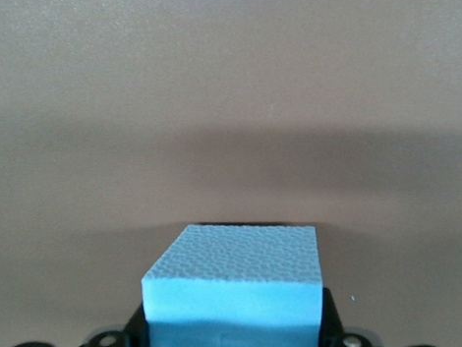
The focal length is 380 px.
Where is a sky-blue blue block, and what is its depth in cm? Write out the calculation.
Pixel: (232, 293)
Edges: (145, 313), (320, 313)
Apparent size = 320 − 145 = 175 px
Real size ≈ 5.8 cm
Distance from the camera = focal length × real size ÷ apparent size = 380 × 5.8 ÷ 175 = 12.6 cm
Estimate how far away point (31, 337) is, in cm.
19.7
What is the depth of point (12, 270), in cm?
18.8
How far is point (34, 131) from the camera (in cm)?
17.3
